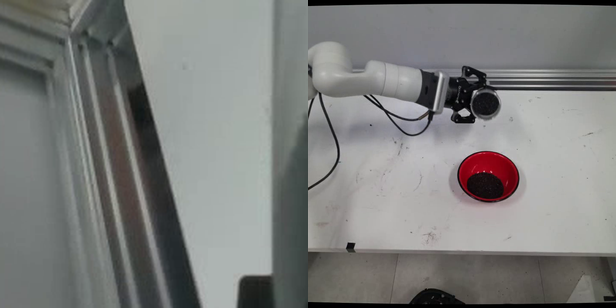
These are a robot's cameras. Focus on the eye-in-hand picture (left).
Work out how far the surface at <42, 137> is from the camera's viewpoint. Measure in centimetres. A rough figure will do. About 89 cm from the camera.
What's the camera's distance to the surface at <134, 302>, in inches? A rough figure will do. The surface at <134, 302> sits about 28 in away.
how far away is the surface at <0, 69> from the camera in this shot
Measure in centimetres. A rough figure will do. About 93 cm.
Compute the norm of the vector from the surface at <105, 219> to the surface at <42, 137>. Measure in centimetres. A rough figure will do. Straight line: 14 cm.
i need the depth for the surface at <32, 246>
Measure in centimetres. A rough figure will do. Estimated at 79 cm.
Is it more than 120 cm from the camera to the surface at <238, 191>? no
